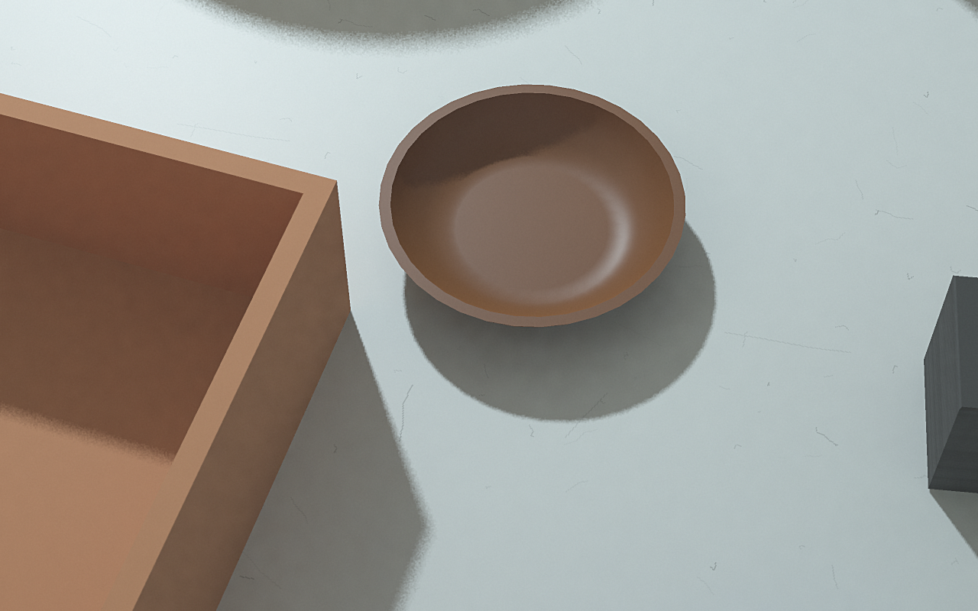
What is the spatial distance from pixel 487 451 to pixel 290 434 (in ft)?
0.159

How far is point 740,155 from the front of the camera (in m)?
0.515

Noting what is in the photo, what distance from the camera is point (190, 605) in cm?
41.6

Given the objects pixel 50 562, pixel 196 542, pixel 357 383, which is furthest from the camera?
pixel 357 383

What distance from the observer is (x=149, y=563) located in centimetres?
38.4

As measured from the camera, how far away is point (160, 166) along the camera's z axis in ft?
1.474

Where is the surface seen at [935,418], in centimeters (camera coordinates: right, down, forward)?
(10.8, 2.7, 45.3)

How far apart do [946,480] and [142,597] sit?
0.636ft

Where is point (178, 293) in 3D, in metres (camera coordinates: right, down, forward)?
(-0.080, -0.003, 0.485)

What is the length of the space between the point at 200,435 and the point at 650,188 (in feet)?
0.499

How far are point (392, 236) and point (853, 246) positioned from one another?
0.402 feet

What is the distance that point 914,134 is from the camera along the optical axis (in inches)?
20.44

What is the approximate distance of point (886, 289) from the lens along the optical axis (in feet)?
1.605

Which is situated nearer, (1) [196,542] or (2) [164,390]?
(1) [196,542]

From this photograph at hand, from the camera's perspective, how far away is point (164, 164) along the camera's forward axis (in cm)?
44.8

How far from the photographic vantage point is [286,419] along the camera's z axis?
1.485 feet

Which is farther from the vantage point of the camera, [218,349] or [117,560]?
[218,349]
